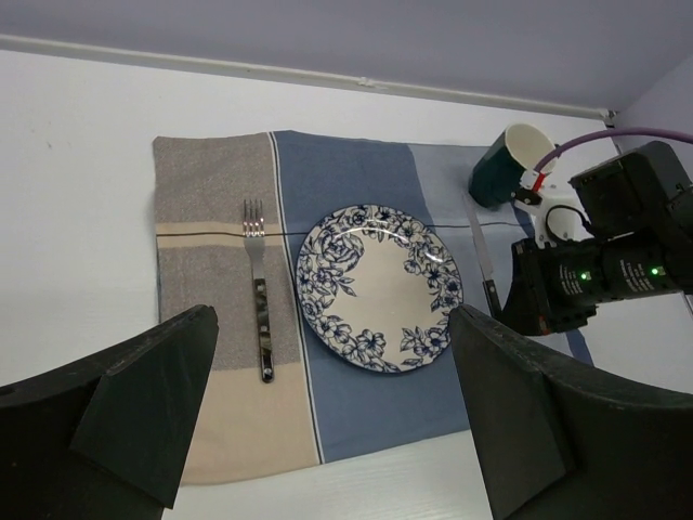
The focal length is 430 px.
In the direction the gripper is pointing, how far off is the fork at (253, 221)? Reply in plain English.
Close to 27.8 centimeters.
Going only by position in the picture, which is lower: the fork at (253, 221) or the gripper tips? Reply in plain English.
In the picture, the gripper tips appear lower than the fork at (253, 221).
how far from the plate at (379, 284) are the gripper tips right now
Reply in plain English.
That's about 37.5 centimeters.
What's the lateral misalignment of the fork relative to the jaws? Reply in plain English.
10.7 centimeters left, approximately.
